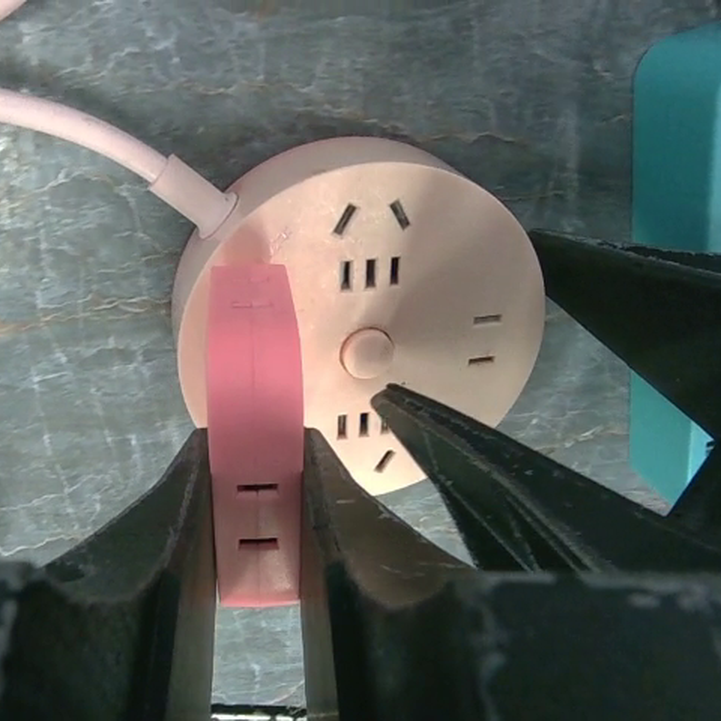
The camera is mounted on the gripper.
The span of the pink socket at (x=254, y=344) along its longest direction is 6.7cm.
The distance from the camera to the pink socket at (x=254, y=344) is 11.3cm.
To fit around the pink socket at (x=254, y=344), the fingers should spread 1.6cm.
